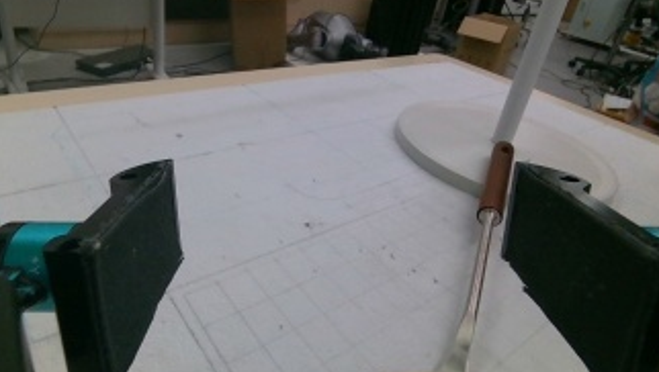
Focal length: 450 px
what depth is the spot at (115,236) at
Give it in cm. About 7.0 cm.
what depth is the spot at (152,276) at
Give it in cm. About 8.4 cm.
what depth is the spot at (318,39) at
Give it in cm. About 266.9 cm.
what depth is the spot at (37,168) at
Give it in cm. About 30.7 cm.
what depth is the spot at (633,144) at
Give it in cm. About 55.6 cm.
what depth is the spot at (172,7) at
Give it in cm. About 243.5 cm.
